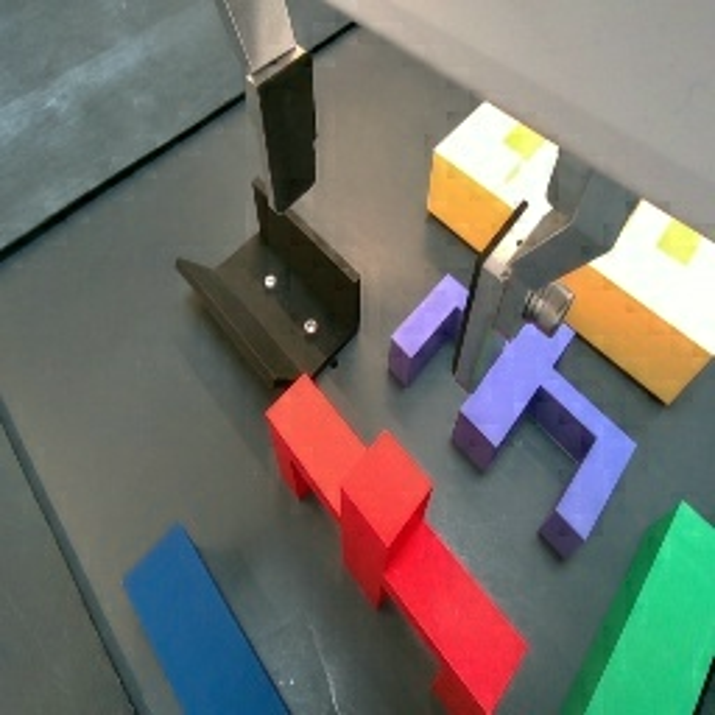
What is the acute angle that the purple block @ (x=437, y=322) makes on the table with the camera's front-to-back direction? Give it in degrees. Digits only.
43
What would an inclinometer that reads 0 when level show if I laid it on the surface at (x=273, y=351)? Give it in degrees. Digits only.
49
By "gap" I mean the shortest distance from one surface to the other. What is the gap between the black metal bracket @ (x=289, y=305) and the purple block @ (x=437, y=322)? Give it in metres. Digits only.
0.032
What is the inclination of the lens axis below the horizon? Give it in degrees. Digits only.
56
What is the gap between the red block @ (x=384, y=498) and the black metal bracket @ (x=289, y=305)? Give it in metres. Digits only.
0.092
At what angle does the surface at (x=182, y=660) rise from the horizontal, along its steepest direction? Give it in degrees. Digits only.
1
